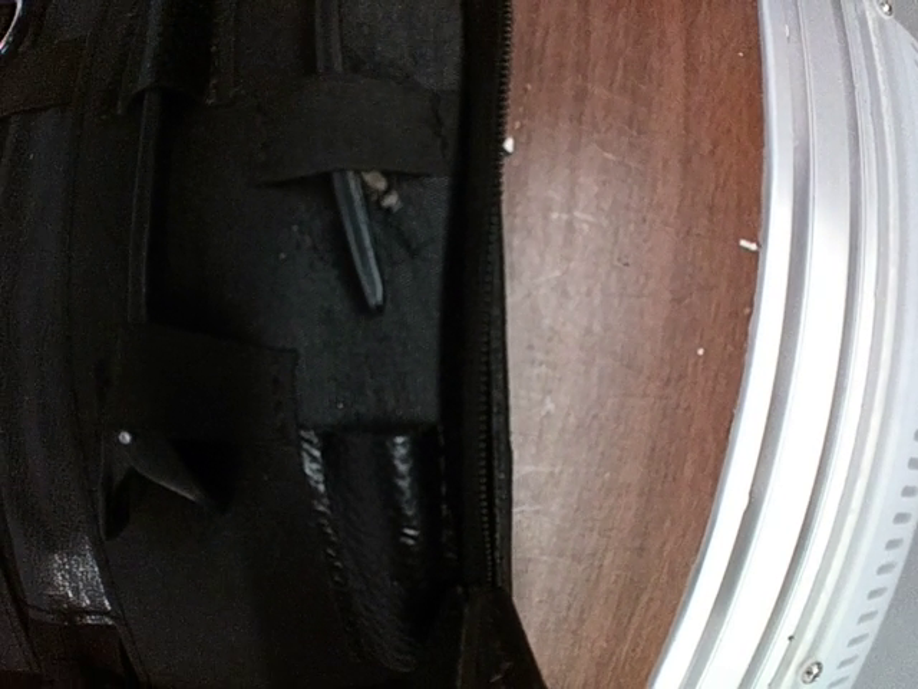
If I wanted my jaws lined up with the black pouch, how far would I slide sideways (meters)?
Left by 0.040 m.
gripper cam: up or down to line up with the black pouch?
Up.
